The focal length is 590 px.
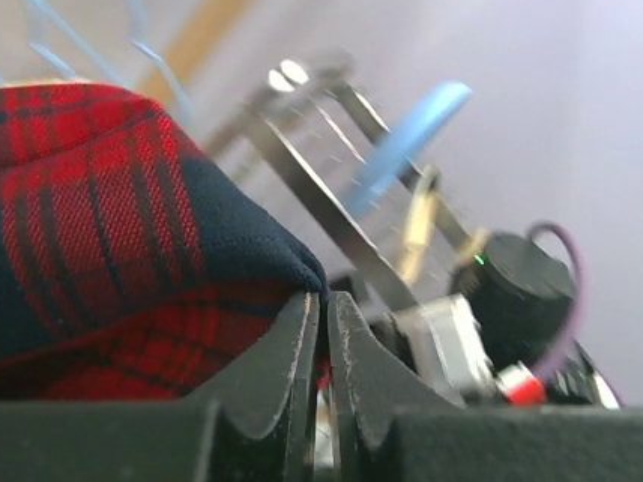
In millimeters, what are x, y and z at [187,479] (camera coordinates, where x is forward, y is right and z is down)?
(32, -7, 13)

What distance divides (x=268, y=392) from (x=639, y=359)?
886 mm

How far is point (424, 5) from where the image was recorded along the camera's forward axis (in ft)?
2.736

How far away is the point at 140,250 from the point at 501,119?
2.508ft

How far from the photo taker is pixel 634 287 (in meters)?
0.812

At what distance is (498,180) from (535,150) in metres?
0.066

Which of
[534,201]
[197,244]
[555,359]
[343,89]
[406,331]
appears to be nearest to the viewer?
[197,244]

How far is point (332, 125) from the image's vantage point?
0.870m

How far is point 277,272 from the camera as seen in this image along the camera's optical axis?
0.480 ft

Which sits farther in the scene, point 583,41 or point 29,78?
point 29,78

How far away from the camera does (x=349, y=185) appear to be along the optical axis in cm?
59.8

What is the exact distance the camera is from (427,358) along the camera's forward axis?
0.978 feet

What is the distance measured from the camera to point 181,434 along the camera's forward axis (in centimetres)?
3.3

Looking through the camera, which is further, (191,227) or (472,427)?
(191,227)

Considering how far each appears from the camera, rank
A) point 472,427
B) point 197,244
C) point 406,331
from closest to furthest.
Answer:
point 472,427, point 197,244, point 406,331

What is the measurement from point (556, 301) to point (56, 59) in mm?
752

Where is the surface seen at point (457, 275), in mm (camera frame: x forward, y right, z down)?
(389, 90, 23)

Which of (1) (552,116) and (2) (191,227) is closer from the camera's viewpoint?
(2) (191,227)

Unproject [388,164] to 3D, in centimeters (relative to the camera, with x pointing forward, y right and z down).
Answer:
(56.5, 6.4, -7.4)

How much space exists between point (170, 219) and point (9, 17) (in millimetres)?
758

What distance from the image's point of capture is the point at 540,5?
774mm

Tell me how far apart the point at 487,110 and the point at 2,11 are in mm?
653

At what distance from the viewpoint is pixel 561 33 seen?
0.772m
